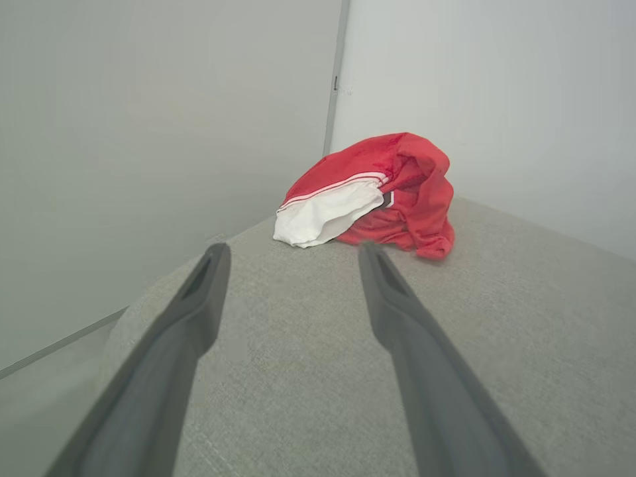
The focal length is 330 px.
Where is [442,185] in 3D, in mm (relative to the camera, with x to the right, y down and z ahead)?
(133, -57, 347)

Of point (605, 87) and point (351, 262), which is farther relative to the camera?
point (605, 87)

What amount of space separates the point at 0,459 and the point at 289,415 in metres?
0.459

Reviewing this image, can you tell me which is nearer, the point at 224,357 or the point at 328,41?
the point at 224,357

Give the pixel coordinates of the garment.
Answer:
(377, 191)

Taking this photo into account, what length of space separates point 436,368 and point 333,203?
0.314 m

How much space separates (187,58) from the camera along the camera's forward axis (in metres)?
0.485

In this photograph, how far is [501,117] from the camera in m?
0.638

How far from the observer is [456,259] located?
1.174 ft

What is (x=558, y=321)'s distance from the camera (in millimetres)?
290

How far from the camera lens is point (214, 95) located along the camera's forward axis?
1.813 ft

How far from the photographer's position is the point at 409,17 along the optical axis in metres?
0.668

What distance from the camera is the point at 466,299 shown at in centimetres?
30.5

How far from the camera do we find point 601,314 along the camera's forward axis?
0.301 m

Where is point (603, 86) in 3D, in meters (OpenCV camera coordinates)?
(0.482, -0.256, 0.525)

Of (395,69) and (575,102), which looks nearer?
(575,102)

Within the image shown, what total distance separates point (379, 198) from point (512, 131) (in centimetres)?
46.4

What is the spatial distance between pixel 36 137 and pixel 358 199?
15.38 inches
